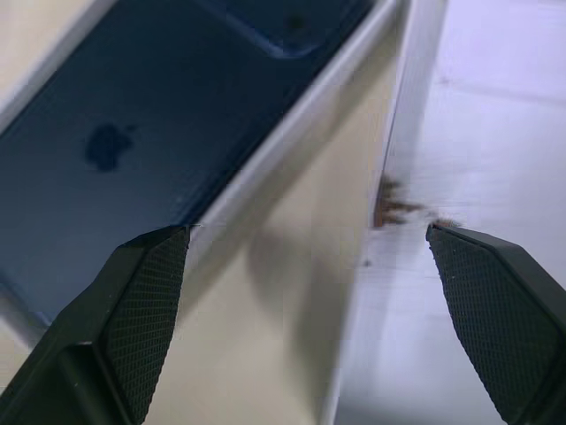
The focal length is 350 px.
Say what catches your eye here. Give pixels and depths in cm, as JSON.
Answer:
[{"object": "box", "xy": [264, 168], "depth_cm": 12.2}]

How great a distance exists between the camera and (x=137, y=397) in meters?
0.066

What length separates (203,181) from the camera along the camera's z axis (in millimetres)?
118

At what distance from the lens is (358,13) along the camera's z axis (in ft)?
0.398

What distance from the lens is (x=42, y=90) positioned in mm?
122

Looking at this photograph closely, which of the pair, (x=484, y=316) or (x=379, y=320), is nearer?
(x=484, y=316)

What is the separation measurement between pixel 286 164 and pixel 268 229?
0.078 feet

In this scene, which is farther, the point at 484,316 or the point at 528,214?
the point at 528,214

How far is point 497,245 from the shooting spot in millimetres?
76

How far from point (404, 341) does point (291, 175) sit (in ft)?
0.215

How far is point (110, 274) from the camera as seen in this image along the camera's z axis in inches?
2.62

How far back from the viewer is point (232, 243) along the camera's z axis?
0.400 feet

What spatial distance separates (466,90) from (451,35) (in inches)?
0.84

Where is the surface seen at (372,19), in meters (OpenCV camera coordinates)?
(0.033, -0.068, 0.122)

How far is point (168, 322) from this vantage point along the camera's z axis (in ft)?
0.269

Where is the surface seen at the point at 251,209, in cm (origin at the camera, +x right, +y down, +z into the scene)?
(-0.9, -0.1, 12.2)
